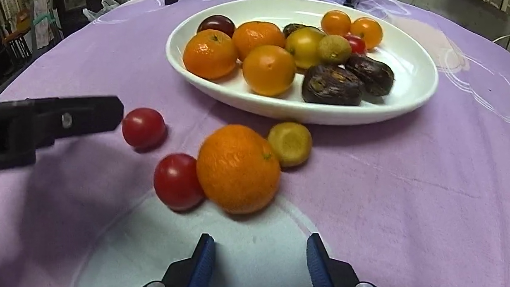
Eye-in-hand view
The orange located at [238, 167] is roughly 3.8 centimeters across.
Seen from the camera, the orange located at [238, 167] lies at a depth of 11.3 centimeters.
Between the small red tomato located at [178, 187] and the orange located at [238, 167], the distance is 3.6 centimeters.
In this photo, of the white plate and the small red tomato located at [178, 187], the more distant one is the white plate.
